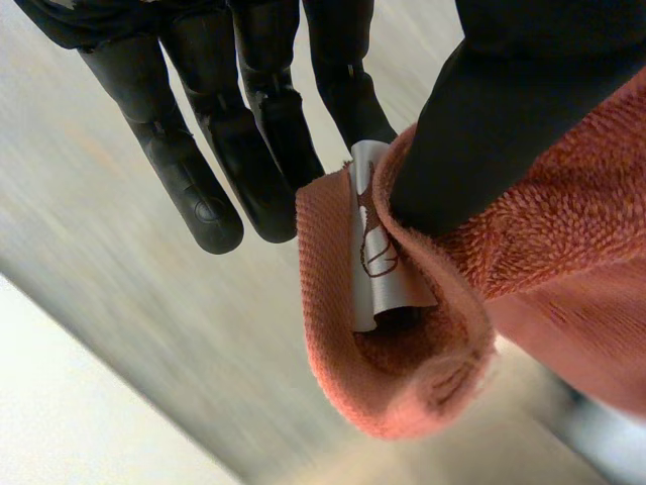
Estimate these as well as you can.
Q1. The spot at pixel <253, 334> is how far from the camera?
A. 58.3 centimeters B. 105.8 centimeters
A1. A.

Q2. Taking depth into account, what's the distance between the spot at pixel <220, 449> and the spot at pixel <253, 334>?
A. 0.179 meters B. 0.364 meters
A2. A.

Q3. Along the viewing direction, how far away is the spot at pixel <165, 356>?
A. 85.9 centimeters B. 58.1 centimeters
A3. B.

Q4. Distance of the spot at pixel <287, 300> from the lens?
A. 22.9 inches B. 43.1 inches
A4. A.

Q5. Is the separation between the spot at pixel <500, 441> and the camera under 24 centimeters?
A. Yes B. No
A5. B.

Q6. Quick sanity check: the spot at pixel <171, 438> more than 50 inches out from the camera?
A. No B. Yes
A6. A.

